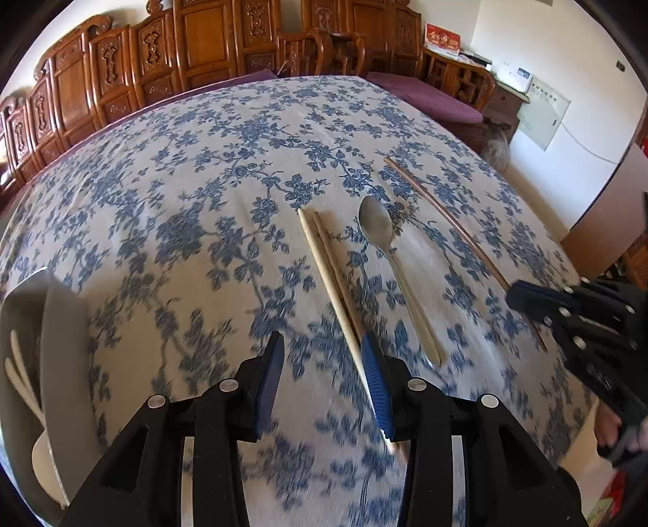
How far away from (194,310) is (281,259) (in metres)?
0.075

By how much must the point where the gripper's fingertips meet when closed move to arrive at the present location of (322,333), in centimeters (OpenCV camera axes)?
(0.0, 0.2, 2.7)

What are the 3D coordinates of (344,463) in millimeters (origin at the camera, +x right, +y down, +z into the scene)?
(12, 109, 115)

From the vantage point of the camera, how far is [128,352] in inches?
5.31

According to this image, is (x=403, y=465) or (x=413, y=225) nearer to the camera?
(x=403, y=465)

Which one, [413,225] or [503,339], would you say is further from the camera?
[413,225]

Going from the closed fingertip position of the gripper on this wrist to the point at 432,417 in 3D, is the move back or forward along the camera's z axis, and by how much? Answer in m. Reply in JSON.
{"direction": "back", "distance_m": 0.070}

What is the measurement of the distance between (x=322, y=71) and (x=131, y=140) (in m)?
0.539

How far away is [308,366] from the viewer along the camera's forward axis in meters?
0.146

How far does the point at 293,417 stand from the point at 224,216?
0.559 feet

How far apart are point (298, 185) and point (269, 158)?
62mm

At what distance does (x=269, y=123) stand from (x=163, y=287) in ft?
0.903

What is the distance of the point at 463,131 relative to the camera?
0.802 meters

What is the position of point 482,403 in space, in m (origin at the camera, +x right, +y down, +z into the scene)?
(0.053, 0.043, 0.063)

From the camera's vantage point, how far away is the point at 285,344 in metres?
0.152

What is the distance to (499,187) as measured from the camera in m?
0.277

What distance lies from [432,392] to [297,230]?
161mm

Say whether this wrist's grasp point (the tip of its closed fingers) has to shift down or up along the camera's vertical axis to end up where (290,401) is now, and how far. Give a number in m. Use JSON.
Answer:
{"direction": "down", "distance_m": 0.040}

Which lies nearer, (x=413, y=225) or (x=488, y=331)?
(x=488, y=331)

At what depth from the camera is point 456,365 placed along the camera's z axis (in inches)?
5.87

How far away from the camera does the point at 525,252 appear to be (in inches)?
8.39

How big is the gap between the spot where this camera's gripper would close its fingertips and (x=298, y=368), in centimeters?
3.0

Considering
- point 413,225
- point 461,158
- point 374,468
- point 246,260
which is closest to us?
point 374,468

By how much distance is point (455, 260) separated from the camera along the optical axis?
0.198 metres

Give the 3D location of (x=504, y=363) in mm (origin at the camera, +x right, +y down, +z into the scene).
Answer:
(142, 69, 149)

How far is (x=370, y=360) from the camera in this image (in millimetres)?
102

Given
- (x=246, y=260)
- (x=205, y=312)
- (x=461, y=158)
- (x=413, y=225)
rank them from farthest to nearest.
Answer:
(x=461, y=158) → (x=413, y=225) → (x=246, y=260) → (x=205, y=312)
